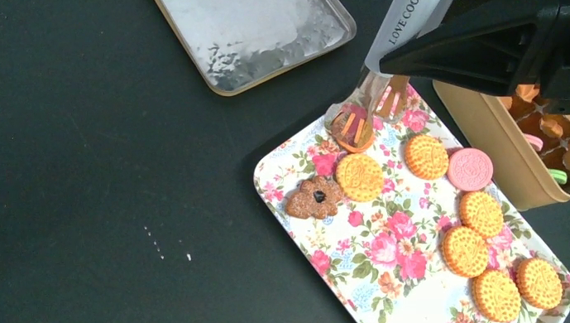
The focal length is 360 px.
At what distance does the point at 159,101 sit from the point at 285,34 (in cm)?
15.1

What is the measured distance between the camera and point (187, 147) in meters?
0.311

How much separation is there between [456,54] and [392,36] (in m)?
0.035

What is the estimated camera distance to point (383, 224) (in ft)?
1.115

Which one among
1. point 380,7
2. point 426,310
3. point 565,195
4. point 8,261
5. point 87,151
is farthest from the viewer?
point 380,7

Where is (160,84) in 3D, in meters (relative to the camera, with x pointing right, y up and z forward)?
(-0.113, 0.070, 0.323)

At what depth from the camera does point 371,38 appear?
421 millimetres

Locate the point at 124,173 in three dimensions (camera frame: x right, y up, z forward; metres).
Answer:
(-0.131, -0.010, 0.287)

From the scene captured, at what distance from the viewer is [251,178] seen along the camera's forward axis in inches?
12.59

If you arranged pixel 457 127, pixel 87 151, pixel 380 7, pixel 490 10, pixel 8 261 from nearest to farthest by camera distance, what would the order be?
pixel 490 10 < pixel 8 261 < pixel 87 151 < pixel 457 127 < pixel 380 7

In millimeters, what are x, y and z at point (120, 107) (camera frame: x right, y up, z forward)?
(-142, 47, 304)

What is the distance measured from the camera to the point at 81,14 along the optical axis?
12.70 inches

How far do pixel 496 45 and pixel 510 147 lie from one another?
23.4 cm

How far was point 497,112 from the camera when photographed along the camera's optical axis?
1.219ft

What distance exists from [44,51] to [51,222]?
0.150 m

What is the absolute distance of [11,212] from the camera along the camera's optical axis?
0.253 m

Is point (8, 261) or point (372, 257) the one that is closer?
point (8, 261)

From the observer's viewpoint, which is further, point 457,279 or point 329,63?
point 329,63

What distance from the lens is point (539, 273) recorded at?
0.363 meters

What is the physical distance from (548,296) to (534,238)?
0.184 ft

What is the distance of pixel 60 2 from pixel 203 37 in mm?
131

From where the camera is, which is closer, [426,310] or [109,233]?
[109,233]

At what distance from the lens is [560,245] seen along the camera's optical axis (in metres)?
0.403
